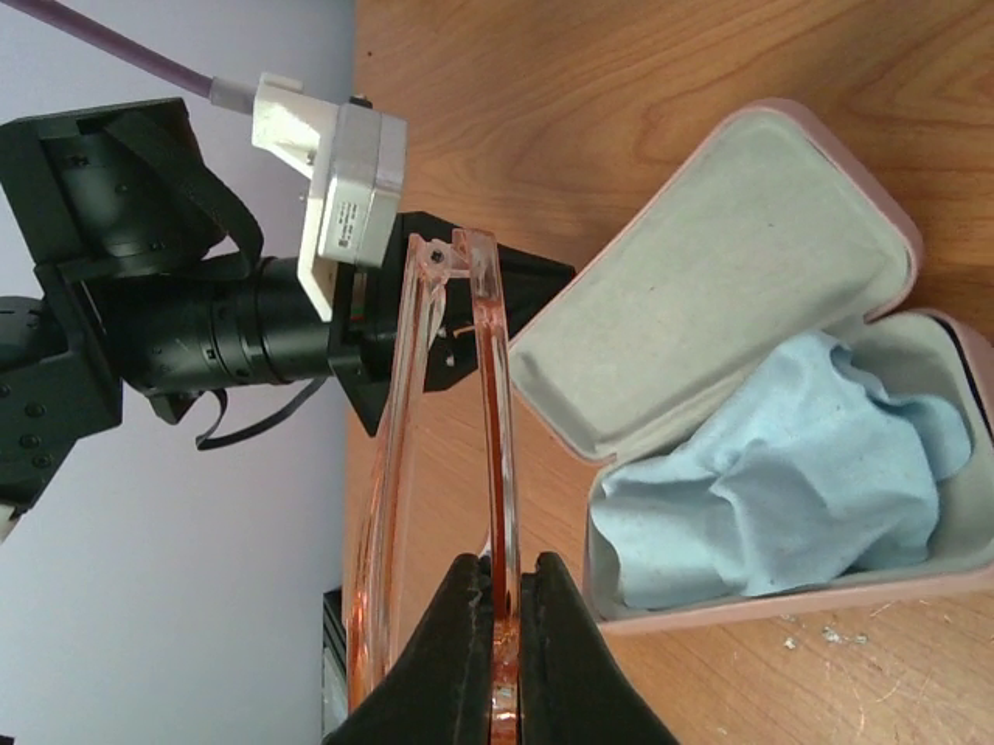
How wide do my fingers need to spread to hold the light-blue cloth (centimeters)?
6.4 centimetres
What depth would a depth sensor at the camera report for the case (centimeters)?
18.5 centimetres
